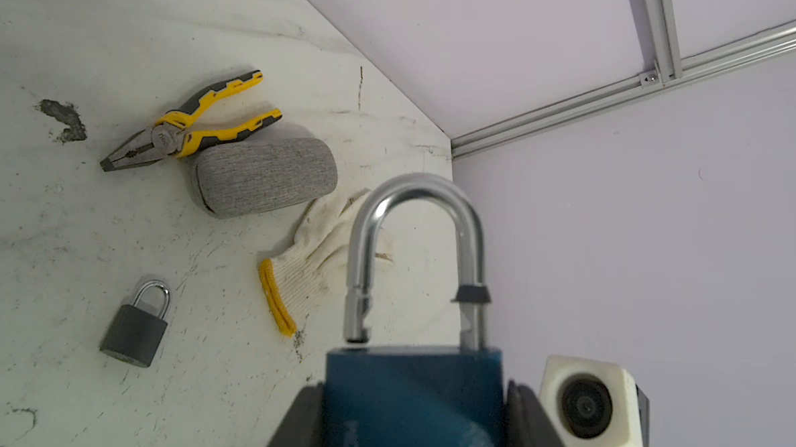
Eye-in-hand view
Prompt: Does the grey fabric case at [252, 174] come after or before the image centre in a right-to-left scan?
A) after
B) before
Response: A

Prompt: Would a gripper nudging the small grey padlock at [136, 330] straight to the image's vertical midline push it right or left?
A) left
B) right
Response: B

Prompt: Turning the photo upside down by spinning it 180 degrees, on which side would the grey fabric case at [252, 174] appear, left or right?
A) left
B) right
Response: B

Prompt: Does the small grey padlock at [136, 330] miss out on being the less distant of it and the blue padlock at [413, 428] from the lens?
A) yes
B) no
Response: A

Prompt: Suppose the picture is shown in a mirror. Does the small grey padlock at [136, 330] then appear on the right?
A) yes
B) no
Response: A

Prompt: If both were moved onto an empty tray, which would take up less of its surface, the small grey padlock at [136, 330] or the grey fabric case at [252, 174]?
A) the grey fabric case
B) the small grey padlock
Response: B

